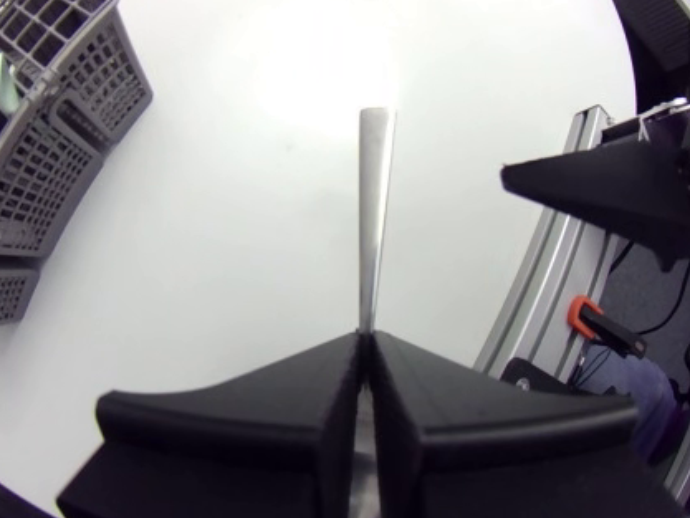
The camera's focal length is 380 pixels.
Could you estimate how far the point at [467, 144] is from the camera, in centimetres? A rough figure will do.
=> 30
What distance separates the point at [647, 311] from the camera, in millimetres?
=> 1332
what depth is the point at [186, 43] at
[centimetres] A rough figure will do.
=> 25
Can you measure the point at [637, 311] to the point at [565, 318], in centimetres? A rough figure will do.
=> 154
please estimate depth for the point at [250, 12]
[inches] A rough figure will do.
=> 10
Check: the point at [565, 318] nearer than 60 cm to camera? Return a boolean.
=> true
